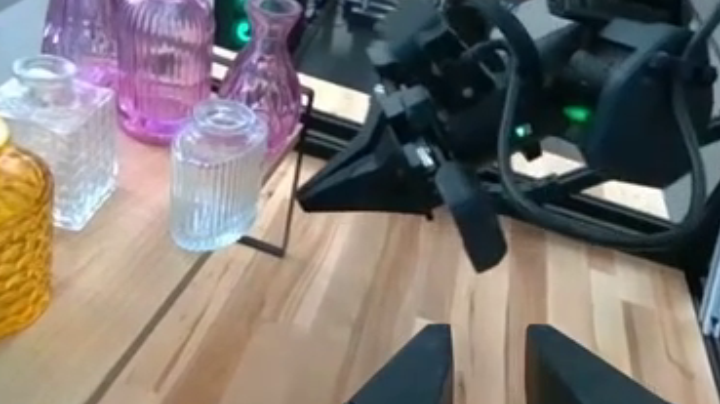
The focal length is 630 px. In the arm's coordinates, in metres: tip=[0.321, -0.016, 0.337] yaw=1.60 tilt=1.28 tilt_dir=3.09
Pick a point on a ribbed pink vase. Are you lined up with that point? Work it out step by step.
Ribbed pink vase: pixel (164, 14)
Where the gripper would land if it went straight down: below the image
Error right in the image ≈ -0.167 m
Error up in the image ≈ 0.332 m
Image right, in the arm's axes = (cos(yaw), sin(yaw)) = (cos(1.60), sin(1.60)) = (-0.029, 1.000)
Image up, in the arm's axes = (-sin(yaw), cos(yaw)) = (-1.000, -0.029)
Move = error right · image right + error up · image up = -0.167 · (-0.029, 1.000) + 0.332 · (-1.000, -0.029) = (-0.327, -0.177) m
New position = tip + move = (0.321, -0.016) + (-0.327, -0.177) = (-0.006, -0.193) m
Length of the move = √((-0.327)² + (-0.177)²) = 0.372 m
Lined up (within 0.02 m)? 0.372 ≥ 0.02, so no
